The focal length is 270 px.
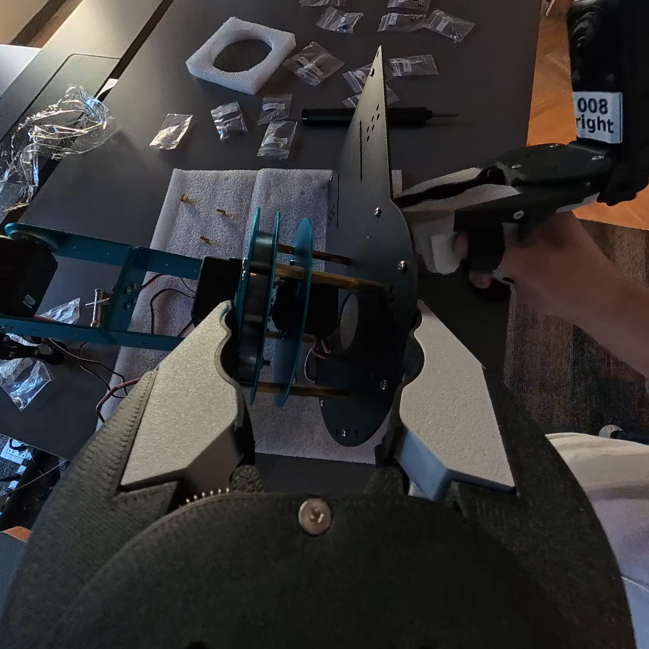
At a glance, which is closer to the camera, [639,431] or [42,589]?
[42,589]

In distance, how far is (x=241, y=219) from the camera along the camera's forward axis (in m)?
0.315

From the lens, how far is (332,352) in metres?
0.201

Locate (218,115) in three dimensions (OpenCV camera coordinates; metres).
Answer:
(-0.143, -0.282, 0.369)

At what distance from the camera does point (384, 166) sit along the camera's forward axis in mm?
164

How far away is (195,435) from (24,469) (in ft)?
5.921

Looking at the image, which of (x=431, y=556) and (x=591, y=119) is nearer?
(x=431, y=556)

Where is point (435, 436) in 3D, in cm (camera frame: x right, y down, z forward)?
(2.7, 2.8, 6.8)

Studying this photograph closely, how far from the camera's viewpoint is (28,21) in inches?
90.64

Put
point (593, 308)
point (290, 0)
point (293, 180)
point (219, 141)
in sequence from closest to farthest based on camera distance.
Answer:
point (593, 308) < point (293, 180) < point (219, 141) < point (290, 0)

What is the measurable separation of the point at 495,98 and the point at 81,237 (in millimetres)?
465

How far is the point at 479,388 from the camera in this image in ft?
0.265

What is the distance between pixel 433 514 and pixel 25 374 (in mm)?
396

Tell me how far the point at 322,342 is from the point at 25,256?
0.177 meters

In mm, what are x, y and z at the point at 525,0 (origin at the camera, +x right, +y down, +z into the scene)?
(290, -469, 398)

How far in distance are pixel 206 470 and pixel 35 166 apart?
0.523 metres

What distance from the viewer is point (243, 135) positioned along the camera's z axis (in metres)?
0.359

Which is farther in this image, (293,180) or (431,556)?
(293,180)

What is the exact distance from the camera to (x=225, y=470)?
2.77 inches

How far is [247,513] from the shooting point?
50 millimetres

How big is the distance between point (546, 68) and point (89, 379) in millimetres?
2846

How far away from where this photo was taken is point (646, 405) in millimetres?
1158

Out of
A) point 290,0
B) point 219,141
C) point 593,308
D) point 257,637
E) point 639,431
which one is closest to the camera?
point 257,637
